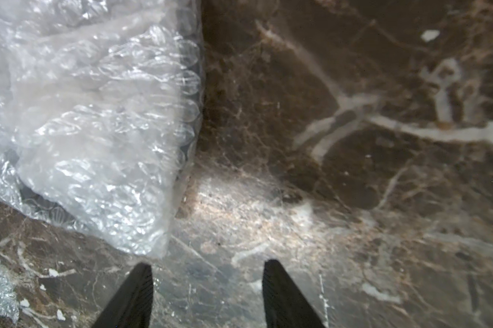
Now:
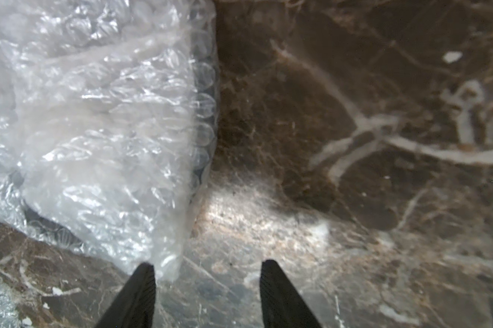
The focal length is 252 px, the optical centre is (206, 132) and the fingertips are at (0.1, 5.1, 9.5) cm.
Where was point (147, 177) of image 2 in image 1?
[135, 154]
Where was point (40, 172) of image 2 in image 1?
[34, 149]
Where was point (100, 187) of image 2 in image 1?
[89, 161]
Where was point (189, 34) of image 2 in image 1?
[174, 11]
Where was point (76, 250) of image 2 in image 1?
[69, 228]
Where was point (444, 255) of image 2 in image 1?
[423, 233]
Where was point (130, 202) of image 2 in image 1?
[119, 176]
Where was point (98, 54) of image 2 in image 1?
[88, 32]
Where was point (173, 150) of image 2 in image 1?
[159, 126]
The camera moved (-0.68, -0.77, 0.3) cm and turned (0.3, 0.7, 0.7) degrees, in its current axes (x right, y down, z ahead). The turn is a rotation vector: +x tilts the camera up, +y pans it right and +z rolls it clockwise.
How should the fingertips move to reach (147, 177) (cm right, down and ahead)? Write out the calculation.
In image 1: (135, 154)
Lens distortion: small
Corrected for the turn = (135, 154) rotated by (-0.3, -0.7, -0.7) degrees = (132, 156)
Shift in y = 156 - 177 = -21 px
Pixels from centre = 156 - 132 = 24 px
Depth = (focal length × move down - pixels from centre × move ahead) / shift = (252 × (-0.77) - 24 × 0.3) / (-21) = (-194.04 - 7.2) / (-21) = -201.24 / (-21) = 9.6 cm
Right of the camera = (x - centre x) × depth / focal length = (147 - 206) × 9.6 / 252 = -2.2 cm
Down from the camera = (y - centre y) × depth / focal length = (177 - 132) × 9.6 / 252 = 1.7 cm
Offset = (right, down, depth) - fingertips = (-2.2, 1.7, 9.6) - (0.1, 5.1, 9.5) = (-2.3, -3.4, 0.1) cm
Between the fingers? no
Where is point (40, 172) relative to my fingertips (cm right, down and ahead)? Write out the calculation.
In image 1: (34, 149)
Lens distortion: small
Corrected for the turn = (34, 149) rotated by (-0.3, -0.7, -0.7) degrees = (30, 153)
Shift in y = 153 - 172 = -19 px
Pixels from centre = 153 - 132 = 21 px
Depth = (focal length × move down - pixels from centre × move ahead) / shift = (252 × (-0.77) - 21 × 0.3) / (-19) = (-194.04 - 6.3) / (-19) = -200.34 / (-19) = 10.5 cm
Right of the camera = (x - centre x) × depth / focal length = (40 - 206) × 10.5 / 252 = -6.9 cm
Down from the camera = (y - centre y) × depth / focal length = (172 - 132) × 10.5 / 252 = 1.7 cm
Offset = (right, down, depth) - fingertips = (-6.9, 1.7, 10.5) - (0.1, 5.1, 9.5) = (-7.0, -3.4, 1.0) cm
Between the fingers? no
